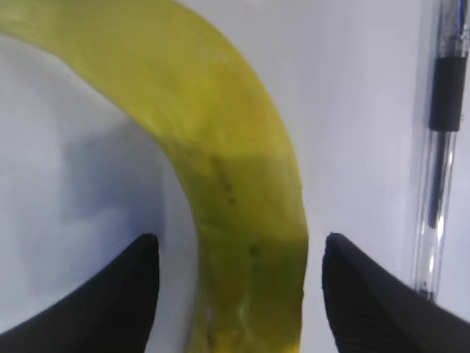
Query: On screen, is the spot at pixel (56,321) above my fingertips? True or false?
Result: False.
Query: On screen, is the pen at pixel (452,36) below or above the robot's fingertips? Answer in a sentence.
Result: In the 2D image, the pen at pixel (452,36) is above the robot's fingertips.
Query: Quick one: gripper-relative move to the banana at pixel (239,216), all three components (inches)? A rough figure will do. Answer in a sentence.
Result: It's 0 inches to the left, 1 inch up and 0 inches back.
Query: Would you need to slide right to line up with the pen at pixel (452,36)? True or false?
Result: True
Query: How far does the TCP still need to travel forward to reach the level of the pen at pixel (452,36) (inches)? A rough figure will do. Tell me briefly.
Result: 2 inches from the fingertips.
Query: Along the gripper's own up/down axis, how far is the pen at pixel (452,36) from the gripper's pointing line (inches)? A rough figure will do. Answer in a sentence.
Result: The pen at pixel (452,36) is 3 inches up.
